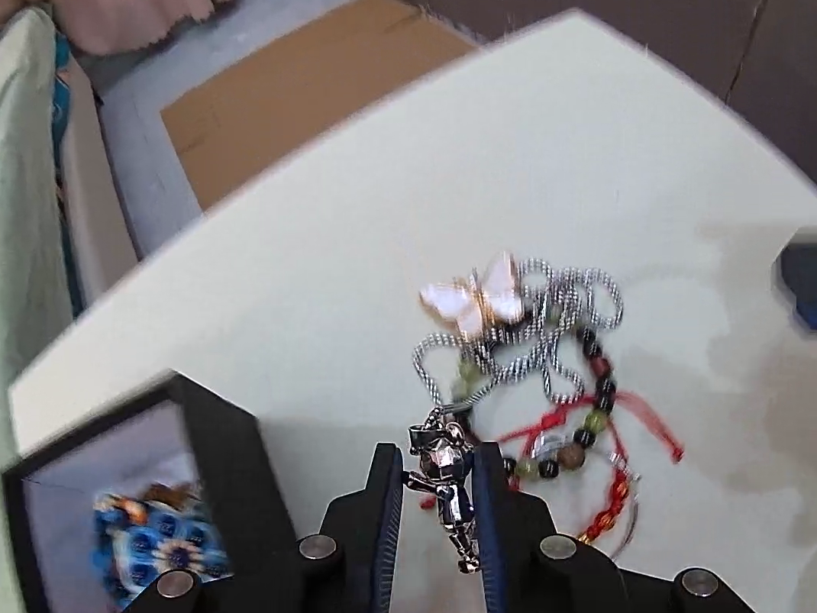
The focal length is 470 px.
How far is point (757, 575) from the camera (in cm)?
13.0
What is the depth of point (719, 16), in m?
0.40
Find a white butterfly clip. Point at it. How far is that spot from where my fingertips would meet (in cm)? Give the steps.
Where the fingertips would meet: pixel (432, 459), depth ≈ 13.1 cm
White butterfly clip: pixel (478, 303), depth ≈ 17.9 cm
Forward = object depth - fingertip depth = 17.9 - 13.1 = 4.8 cm
Right of the fingertips ≈ 1.7 cm
Down from the fingertips ≈ -4.7 cm
Straight-line distance = √(forward² + right² + down²) = √(4.8² + 1.7² + (-4.7)²) = 6.9 cm
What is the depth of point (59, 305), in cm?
33.3
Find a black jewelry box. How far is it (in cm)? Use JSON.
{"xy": [54, 544], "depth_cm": 12.8}
